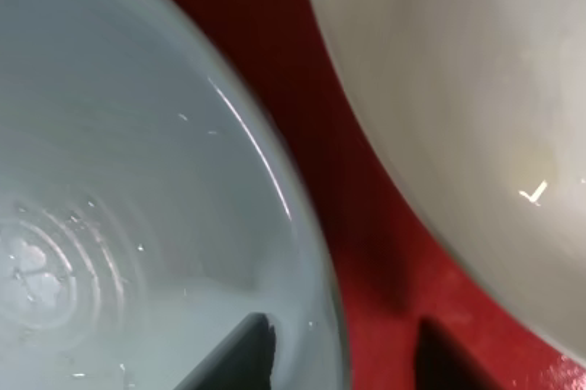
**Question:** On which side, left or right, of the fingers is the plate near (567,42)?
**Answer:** Right.

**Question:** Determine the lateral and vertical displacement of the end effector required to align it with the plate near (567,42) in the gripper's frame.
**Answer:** 3.9 centimetres to the right, then 5.7 centimetres up.

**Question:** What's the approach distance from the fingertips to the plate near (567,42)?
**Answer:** 1.0 centimetres.

